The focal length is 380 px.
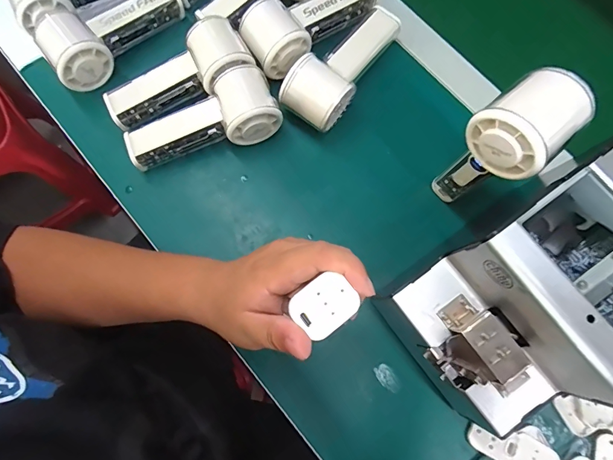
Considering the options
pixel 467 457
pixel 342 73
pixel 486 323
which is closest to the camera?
pixel 486 323

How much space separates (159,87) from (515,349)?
38.6 centimetres

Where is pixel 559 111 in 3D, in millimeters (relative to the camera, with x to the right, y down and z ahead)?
(167, -79, 266)

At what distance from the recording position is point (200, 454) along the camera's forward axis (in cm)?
31.1

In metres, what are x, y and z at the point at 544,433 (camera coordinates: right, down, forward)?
(0.211, 0.181, 0.355)

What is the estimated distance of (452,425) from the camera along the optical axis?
1.153 feet

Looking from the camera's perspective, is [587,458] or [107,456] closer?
[107,456]

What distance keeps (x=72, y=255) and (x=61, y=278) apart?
0.072 feet

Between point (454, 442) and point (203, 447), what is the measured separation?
8.72 inches

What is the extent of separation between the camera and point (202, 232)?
396mm

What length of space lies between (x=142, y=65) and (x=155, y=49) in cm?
2.4

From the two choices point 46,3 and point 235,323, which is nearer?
point 235,323

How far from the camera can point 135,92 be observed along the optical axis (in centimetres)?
37.5

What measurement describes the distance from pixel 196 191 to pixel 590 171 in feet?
1.059

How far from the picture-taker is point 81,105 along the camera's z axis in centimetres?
41.8

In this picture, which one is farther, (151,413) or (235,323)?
(151,413)

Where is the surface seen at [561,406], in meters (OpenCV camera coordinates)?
(0.227, 0.159, 0.360)

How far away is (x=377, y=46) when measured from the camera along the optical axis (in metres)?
0.403

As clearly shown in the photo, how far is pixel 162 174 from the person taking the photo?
38.5 centimetres

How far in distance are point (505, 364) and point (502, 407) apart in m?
0.041

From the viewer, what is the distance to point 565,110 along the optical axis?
0.266 m

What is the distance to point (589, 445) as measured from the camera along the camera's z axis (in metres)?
0.353

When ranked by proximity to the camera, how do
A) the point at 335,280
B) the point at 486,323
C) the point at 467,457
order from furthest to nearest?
the point at 467,457, the point at 486,323, the point at 335,280
